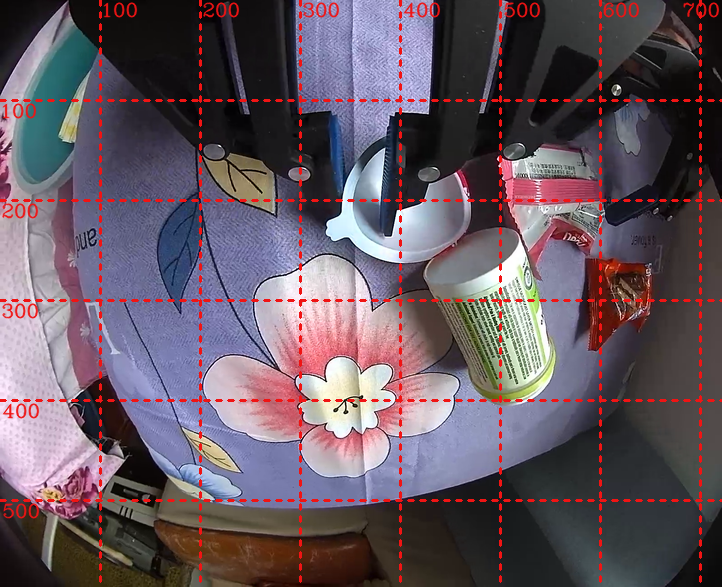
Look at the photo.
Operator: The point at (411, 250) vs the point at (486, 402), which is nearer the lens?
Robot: the point at (411, 250)
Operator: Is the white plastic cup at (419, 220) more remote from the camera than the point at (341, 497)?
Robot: no
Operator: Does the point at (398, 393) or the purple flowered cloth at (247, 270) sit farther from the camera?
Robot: the point at (398, 393)
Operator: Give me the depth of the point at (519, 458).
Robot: 247 millimeters
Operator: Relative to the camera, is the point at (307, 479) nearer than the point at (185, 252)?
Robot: no
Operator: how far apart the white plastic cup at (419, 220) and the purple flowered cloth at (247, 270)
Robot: 87 millimeters
